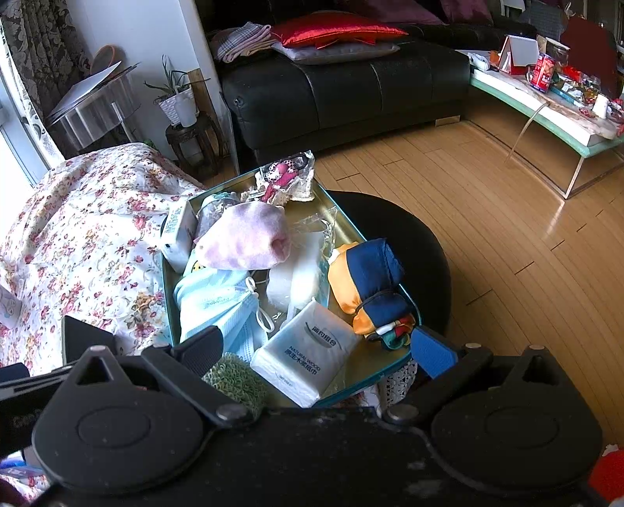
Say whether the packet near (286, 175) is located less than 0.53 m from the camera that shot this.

Yes

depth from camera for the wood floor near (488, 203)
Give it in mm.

Close to 784 mm.

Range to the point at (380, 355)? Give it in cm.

Looks like 20.8 cm.

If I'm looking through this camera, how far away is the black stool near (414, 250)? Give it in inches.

Depth: 14.9 in.

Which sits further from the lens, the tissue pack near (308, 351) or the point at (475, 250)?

Farther: the point at (475, 250)

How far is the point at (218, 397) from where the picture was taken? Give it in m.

I'd say 0.061 m.

